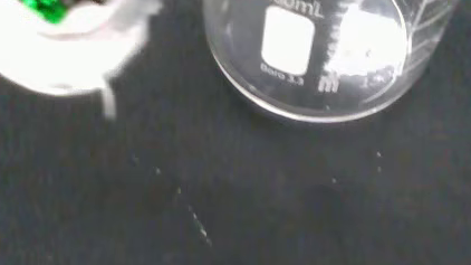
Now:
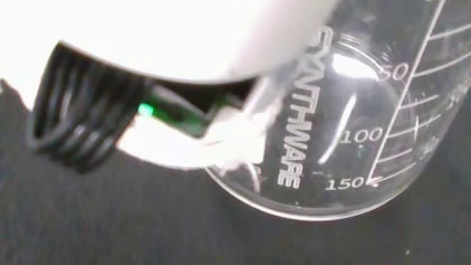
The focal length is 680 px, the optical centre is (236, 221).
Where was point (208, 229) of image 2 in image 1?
[198, 122]
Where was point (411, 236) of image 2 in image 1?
[385, 139]
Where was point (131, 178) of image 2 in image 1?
[129, 66]
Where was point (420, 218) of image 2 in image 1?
[396, 122]
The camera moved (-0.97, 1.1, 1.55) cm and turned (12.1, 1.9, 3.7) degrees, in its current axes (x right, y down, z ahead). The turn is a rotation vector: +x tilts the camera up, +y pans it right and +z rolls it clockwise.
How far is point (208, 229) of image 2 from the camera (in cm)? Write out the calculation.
Match in image 1: (198, 122)
Lens distortion: small
Without the rotation = (198, 122) rotated by (-12.1, -1.9, -3.7) degrees = (174, 270)
Shift in y = 270 - 229 = 41 px
Pixels from centre = 270 - 221 = 49 px
Depth = (focal length * move down - pixels from centre * move ahead) / shift = (680 * 1.1 - 49 * 1.55) / 41 = (748 - 75.95) / 41 = 672.05 / 41 = 16.4 cm
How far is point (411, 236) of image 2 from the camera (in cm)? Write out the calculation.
Match in image 1: (385, 139)
Lens distortion: small
Without the rotation = (385, 139) rotated by (-12.1, -1.9, -3.7) degrees = (360, 275)
Shift in x = 360 - 411 = -51 px
Pixels from centre = 360 - 236 = 124 px
Depth = (focal length * move right - pixels from centre * move ahead) / shift = (680 * (-0.97) - 124 * 1.55) / (-51) = (-659.6 - 192.2) / (-51) = -851.8 / (-51) = 16.7 cm
